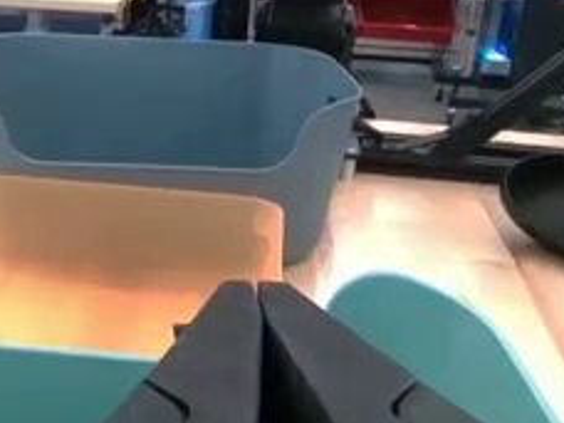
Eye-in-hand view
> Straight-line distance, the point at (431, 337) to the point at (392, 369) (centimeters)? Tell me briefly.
Measured point to point, the point at (431, 337) and the point at (392, 369) are 20.5 cm apart.
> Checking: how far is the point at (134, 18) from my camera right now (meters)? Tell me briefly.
The z-distance from the camera to the point at (134, 18) is 2.453 m.
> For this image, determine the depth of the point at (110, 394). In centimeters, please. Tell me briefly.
In this image, the depth of the point at (110, 394) is roughly 29.8 cm.
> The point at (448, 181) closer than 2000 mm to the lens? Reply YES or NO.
YES.
